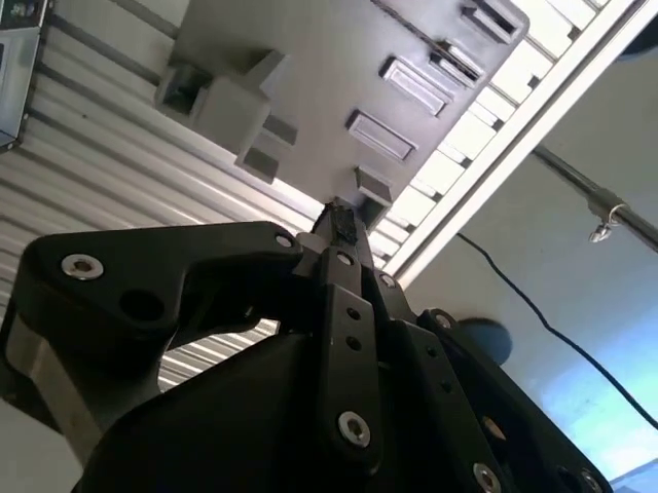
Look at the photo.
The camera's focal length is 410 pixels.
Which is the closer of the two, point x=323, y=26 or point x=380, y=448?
Point x=380, y=448
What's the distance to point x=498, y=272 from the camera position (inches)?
About 54.7 in
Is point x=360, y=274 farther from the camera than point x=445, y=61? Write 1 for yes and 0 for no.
0
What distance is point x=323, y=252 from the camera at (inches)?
About 4.7 in
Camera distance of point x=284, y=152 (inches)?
About 13.6 in
